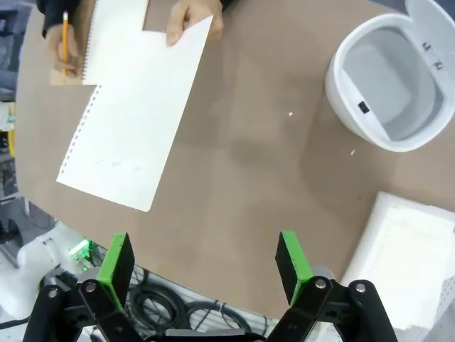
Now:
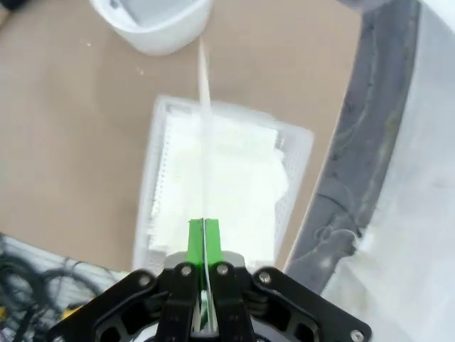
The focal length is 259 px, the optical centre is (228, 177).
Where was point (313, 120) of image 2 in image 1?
out of view
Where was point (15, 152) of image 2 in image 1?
[198, 213]
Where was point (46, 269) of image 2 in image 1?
[193, 301]
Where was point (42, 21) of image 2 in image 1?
[227, 77]
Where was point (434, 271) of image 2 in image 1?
out of view
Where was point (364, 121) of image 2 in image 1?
out of view
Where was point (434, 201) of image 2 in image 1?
out of view
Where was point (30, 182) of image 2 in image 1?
[213, 242]
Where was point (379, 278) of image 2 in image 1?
out of view
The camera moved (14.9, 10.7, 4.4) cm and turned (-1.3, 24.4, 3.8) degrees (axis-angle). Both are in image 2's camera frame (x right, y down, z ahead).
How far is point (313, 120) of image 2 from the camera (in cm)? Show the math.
Same point in image 1: out of view, so can't triangulate
Depth: about 41.0 cm
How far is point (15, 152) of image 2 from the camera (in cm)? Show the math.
Same point in image 1: (198, 213)
Lens distortion: too large to triangulate
Depth: about 35.1 cm
